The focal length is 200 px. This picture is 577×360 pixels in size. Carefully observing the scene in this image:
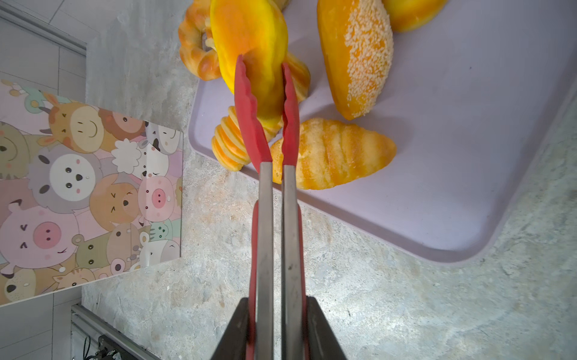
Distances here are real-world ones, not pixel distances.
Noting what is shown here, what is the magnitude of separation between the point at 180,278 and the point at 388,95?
0.39 metres

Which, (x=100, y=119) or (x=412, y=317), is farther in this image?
(x=100, y=119)

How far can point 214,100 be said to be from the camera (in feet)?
1.03

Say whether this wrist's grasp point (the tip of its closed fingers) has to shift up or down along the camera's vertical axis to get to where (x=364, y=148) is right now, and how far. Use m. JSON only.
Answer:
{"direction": "up", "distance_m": 0.088}

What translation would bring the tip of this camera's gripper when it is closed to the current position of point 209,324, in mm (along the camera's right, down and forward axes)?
(-105, 139, 222)

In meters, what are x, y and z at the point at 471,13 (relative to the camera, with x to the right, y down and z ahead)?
(0.158, -0.139, 0.166)

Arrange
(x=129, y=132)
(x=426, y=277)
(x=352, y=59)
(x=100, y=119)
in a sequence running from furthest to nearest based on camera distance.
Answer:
(x=129, y=132) → (x=100, y=119) → (x=426, y=277) → (x=352, y=59)

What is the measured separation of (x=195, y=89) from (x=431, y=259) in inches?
15.31

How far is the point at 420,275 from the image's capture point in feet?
0.60

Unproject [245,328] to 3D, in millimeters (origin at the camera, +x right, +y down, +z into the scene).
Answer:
(-11, 44, 72)

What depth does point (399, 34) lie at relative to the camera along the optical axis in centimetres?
19.2

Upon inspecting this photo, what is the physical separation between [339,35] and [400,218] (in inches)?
6.19

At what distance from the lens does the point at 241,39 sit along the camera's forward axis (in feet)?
0.43

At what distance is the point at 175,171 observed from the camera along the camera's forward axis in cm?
34.9

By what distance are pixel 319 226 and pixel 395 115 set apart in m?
0.13

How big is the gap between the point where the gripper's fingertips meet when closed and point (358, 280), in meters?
0.15

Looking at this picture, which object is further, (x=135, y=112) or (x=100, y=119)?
(x=135, y=112)

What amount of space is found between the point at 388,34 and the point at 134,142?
0.33 m

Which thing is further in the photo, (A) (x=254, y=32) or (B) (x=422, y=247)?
(B) (x=422, y=247)

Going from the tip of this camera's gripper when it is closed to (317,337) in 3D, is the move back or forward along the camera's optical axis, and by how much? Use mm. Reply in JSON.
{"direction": "back", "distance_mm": 28}

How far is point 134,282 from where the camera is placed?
0.43m

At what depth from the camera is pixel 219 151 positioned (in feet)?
0.84

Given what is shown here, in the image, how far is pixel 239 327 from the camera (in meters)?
0.07

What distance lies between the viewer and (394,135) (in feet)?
0.63

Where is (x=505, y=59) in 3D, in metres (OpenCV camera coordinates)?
(0.174, -0.097, 0.156)

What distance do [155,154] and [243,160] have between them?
16.7 cm

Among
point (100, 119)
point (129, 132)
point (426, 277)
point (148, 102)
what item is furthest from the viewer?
point (148, 102)
